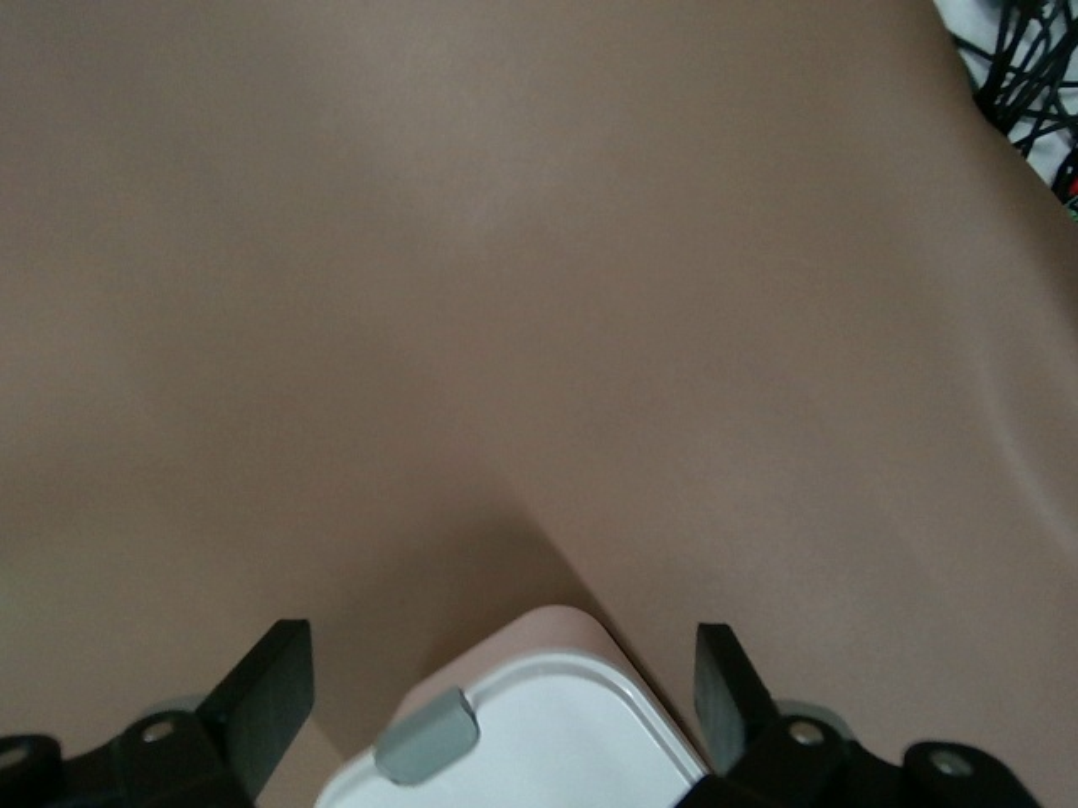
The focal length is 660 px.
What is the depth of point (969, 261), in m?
0.493
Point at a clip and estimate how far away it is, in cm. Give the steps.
Position in the image: (426, 736)
Edge pixels: (377, 771), (474, 713)
Size in the image = sqrt((474 - 377)^2 + (771 - 713)^2) = 113 px
Actual size ≈ 6.9 cm
Distance = focal length * actual size / size in the image = 660 * 6.9 / 113 = 40.3 cm
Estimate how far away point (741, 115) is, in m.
0.485
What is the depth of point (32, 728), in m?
0.558
